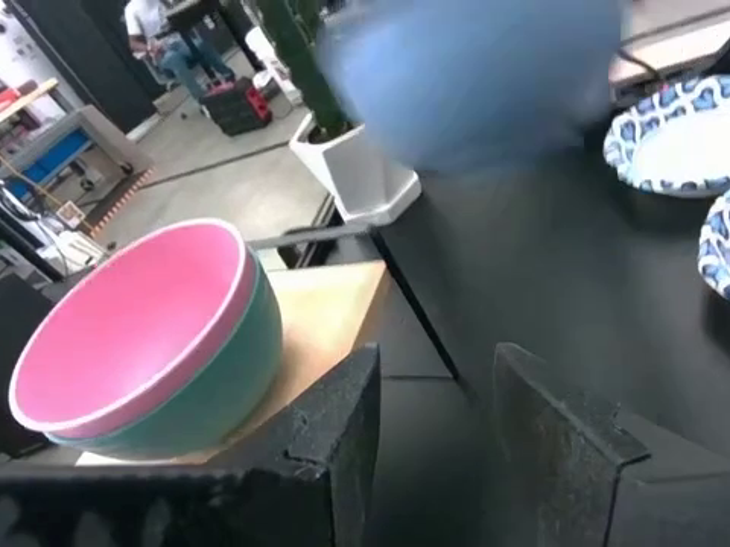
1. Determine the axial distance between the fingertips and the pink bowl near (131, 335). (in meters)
Around 0.206 meters to go.
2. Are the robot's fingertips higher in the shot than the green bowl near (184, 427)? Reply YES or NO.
YES.
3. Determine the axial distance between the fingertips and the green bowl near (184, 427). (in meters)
Around 0.116 meters to go.
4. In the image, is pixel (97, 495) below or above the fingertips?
Pixel (97, 495) appears below the fingertips in the image.
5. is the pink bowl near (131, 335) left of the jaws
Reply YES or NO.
YES
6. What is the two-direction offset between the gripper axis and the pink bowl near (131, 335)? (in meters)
It's 0.191 meters left and 0.096 meters down in the gripper's frame.
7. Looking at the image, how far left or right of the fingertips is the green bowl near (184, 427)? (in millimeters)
Around 119 millimeters left.
